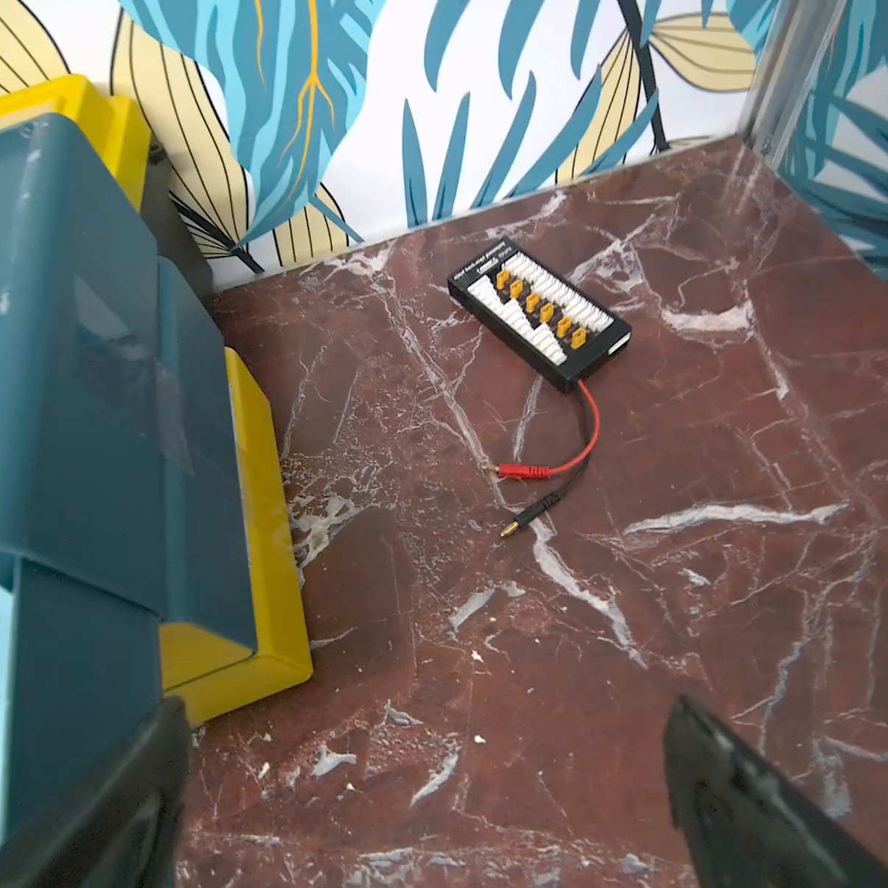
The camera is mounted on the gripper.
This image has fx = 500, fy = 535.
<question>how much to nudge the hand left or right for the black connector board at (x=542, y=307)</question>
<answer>Right: 9.2 centimeters.</answer>
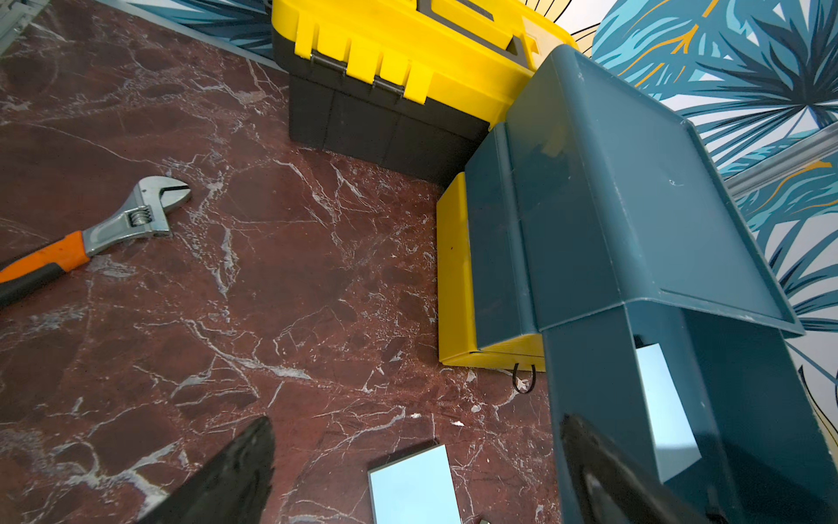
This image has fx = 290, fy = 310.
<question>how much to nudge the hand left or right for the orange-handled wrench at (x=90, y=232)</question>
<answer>Left: 27.0 centimeters.</answer>
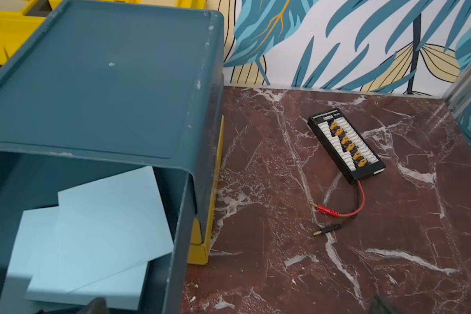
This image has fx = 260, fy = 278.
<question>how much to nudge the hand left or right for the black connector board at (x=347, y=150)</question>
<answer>Right: 19.3 centimeters.</answer>
